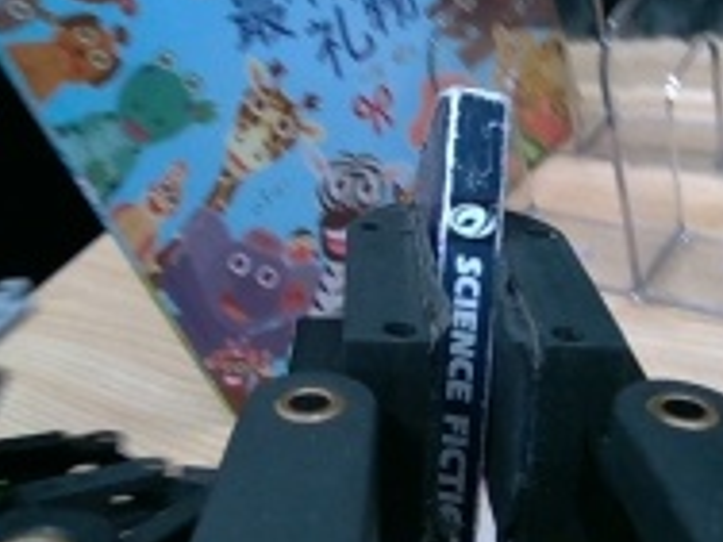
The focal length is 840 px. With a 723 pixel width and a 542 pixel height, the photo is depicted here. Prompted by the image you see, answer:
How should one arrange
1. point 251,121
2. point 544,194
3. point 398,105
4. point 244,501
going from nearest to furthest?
point 244,501, point 251,121, point 398,105, point 544,194

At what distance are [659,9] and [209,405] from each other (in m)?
0.26

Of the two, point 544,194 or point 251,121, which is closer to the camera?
point 251,121

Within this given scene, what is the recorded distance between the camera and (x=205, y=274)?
35.8 cm

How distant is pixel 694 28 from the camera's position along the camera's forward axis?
347 mm

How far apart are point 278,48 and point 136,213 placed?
9.5 centimetres

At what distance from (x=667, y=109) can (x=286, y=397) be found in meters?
0.30

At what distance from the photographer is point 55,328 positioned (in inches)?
19.30

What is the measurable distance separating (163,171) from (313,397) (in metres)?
0.28

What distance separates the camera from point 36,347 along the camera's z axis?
482 mm

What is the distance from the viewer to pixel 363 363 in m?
0.08

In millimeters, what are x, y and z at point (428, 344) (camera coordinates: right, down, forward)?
(6, 7, 78)

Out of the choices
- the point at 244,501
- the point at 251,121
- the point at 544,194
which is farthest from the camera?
the point at 544,194

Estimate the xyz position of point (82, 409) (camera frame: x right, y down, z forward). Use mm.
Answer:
(-140, 69, 423)

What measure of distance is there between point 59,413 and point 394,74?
239 millimetres

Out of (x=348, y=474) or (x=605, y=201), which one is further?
(x=605, y=201)

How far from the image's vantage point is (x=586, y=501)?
0.08m

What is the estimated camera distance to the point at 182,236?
350 mm

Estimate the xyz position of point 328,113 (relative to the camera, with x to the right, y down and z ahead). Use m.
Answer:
(-0.015, -0.072, 0.381)

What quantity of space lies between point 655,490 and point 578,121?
44.3cm

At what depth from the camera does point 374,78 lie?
1.288 feet

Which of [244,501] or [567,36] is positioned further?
[567,36]

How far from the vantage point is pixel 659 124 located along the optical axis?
1.098ft
